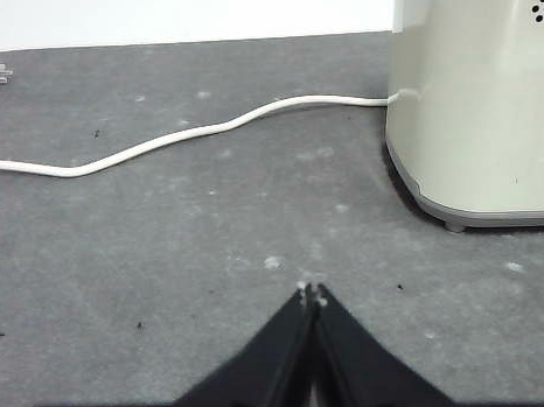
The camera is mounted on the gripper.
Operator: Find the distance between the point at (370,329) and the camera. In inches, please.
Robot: 11.0 inches
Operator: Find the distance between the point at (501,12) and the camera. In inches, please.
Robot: 10.1 inches
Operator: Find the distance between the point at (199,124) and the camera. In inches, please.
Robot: 20.1 inches
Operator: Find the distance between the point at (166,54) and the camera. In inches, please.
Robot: 27.4 inches
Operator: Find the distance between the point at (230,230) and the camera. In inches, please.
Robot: 14.3 inches
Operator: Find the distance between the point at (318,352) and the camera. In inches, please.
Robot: 4.3 inches
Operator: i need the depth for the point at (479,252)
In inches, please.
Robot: 12.8 inches
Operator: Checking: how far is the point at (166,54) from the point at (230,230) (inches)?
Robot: 16.1 inches
